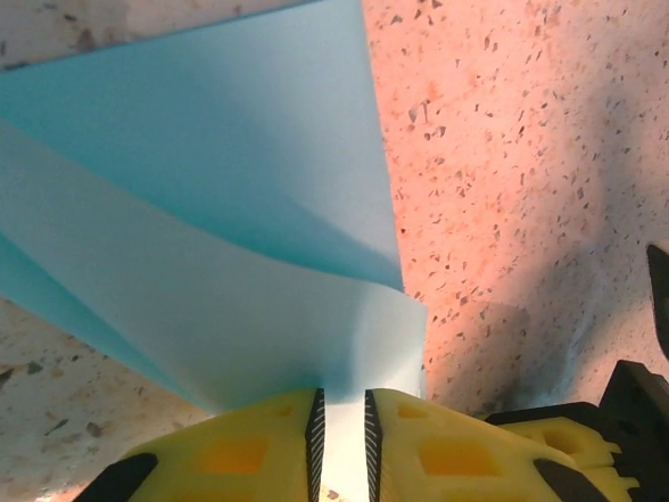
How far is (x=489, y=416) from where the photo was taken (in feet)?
0.507

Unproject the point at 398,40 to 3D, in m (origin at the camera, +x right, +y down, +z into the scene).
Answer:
(0.013, -0.043, 0.088)

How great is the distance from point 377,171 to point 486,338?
0.079 metres

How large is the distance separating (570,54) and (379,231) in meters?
0.077

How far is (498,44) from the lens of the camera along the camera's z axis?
104mm

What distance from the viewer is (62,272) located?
0.221 feet

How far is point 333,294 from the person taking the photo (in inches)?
3.71

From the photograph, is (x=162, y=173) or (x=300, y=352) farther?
(x=300, y=352)

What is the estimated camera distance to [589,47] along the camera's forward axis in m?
0.124

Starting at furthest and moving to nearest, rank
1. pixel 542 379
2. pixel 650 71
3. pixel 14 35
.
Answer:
pixel 542 379 → pixel 650 71 → pixel 14 35

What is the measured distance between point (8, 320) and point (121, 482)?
1.20 inches

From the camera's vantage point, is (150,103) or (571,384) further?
(571,384)

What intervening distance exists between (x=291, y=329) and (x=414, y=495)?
0.137ft

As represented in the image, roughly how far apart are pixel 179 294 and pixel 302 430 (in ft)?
0.102

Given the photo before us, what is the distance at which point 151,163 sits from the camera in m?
0.069

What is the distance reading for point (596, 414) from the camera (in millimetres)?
143

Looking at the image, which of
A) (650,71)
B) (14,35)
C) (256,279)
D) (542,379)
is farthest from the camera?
(542,379)

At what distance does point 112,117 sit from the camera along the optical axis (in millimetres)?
64

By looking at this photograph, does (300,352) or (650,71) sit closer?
(300,352)

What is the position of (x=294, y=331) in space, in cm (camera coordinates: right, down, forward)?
(-0.8, 1.6, 9.0)

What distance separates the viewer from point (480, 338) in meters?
0.143

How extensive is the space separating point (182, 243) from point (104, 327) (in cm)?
1.9

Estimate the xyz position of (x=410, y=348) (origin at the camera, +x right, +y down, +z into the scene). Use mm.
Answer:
(20, 26, 116)
